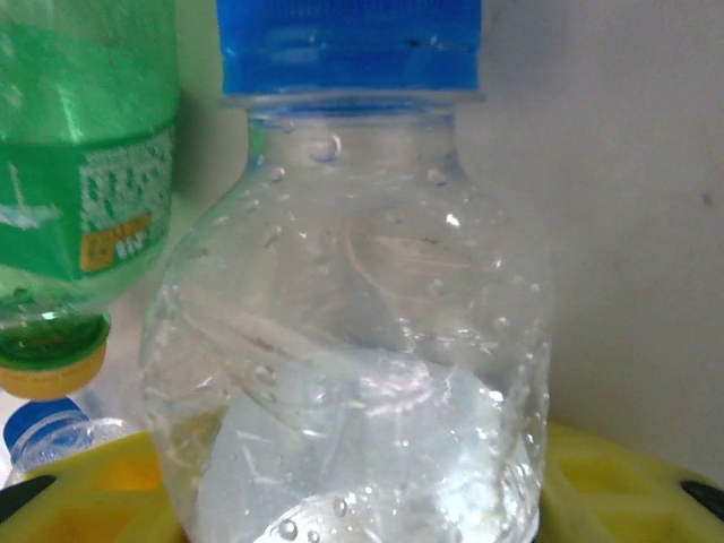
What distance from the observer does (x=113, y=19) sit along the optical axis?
0.227 feet

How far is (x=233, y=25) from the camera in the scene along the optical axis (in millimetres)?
62

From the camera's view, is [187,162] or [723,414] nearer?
[723,414]

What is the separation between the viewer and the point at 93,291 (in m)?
0.10

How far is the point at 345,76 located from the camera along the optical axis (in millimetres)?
61

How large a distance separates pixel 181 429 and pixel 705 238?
7.9cm

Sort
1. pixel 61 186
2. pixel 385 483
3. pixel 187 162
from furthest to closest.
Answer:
pixel 187 162, pixel 61 186, pixel 385 483

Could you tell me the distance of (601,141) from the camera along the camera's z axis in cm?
6.4

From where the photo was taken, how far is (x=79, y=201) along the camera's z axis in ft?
0.26

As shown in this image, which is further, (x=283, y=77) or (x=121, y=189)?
(x=121, y=189)

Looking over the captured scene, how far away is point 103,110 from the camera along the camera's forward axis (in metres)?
0.07

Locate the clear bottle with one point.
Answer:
(352, 341)

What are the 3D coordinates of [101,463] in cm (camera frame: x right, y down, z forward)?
(-4.0, 3.0, 6.8)

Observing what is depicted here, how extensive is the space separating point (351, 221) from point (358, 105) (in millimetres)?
17

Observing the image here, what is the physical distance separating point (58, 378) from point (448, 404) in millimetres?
119

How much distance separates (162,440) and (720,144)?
0.285 ft

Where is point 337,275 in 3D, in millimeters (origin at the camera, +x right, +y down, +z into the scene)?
(-3, 1, 67)

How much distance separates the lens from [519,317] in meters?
0.07
